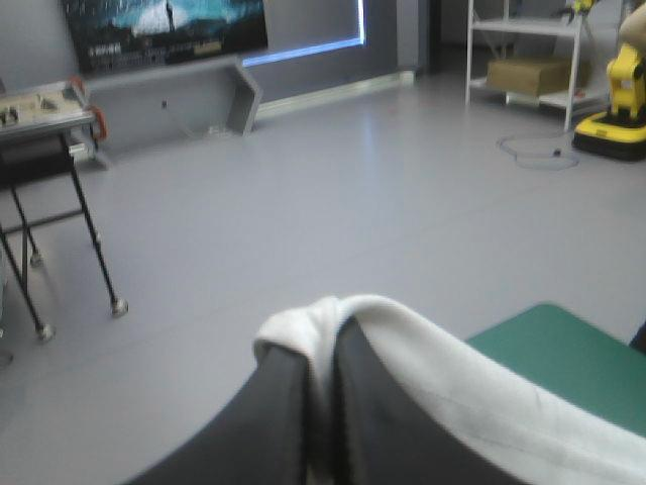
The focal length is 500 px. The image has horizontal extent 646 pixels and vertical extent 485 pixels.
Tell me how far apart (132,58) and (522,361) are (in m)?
3.83

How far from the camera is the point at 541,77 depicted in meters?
3.78

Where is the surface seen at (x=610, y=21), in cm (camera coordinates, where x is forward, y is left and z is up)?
(342.4, -197.6, 133.2)

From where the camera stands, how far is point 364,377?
8.6 centimetres

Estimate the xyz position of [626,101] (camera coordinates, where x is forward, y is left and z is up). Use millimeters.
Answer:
(3200, -1948, 737)

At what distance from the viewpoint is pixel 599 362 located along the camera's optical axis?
0.88 m

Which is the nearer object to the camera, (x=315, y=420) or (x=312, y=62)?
(x=315, y=420)

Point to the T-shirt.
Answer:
[485, 395]

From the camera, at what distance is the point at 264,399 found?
8.0 centimetres

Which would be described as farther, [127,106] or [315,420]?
[127,106]

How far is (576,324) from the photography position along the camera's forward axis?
3.181 feet

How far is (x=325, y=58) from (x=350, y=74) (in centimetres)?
34.5

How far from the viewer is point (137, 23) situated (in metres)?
3.86

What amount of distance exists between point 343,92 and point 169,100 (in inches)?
67.89

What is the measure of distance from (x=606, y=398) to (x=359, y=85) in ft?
15.02

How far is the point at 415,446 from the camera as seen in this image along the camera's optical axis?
6.7cm

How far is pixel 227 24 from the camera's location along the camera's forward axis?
4.18 meters

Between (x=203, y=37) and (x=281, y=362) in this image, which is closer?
(x=281, y=362)
